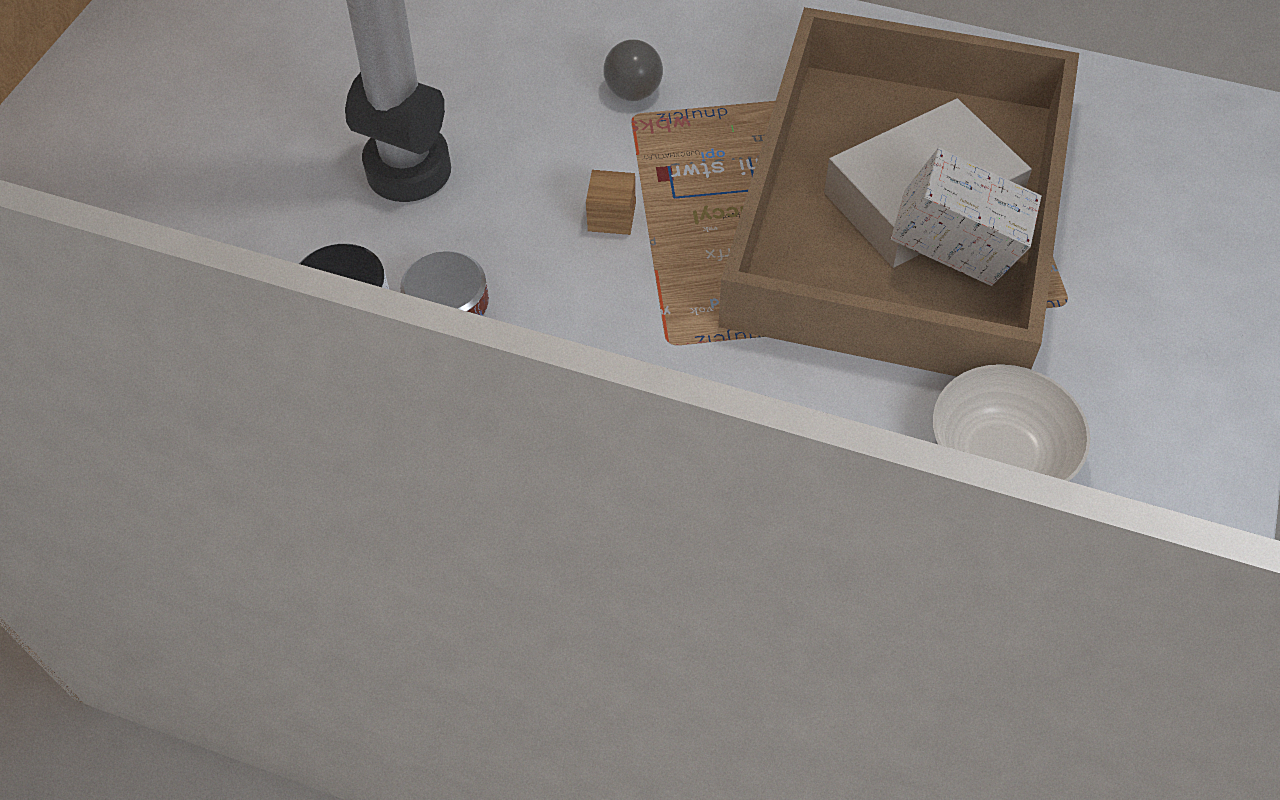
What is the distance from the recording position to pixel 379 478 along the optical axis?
3.321ft

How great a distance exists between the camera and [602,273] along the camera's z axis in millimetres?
1369

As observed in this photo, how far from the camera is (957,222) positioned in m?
1.261

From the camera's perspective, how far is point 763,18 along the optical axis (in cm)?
158.3

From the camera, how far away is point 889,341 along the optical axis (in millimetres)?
1274

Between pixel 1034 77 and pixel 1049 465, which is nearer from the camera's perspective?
pixel 1049 465

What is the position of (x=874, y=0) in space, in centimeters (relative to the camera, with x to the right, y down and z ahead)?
(51.3, -87.3, 291.9)

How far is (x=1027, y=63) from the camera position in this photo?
4.739 feet

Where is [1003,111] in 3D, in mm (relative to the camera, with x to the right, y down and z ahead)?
(404, -321, 1485)

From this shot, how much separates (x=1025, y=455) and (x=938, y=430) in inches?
3.55

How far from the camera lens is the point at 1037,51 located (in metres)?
1.434

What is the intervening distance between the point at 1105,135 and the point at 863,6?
12.90 inches

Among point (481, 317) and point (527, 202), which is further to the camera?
point (527, 202)

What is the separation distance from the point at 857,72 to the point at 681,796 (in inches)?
32.30

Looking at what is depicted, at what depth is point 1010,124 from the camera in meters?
1.474

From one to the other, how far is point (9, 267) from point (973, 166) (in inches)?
33.35

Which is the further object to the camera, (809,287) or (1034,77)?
(1034,77)

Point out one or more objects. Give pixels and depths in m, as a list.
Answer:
- can [448, 281]: 1.321 m
- bowl [1013, 420]: 1.256 m
